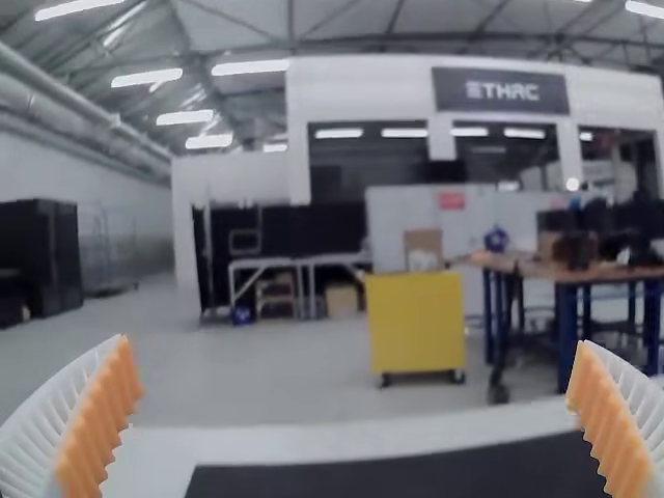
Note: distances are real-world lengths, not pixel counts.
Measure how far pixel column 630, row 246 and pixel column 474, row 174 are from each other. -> 3.66 m.
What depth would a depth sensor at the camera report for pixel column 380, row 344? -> 4.04 m.
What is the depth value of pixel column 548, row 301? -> 5.78 m.
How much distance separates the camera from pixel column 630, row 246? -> 3.18 m.
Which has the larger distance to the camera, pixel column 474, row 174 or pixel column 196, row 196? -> Pixel column 196, row 196.
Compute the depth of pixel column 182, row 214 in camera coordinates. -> 8.27 m.
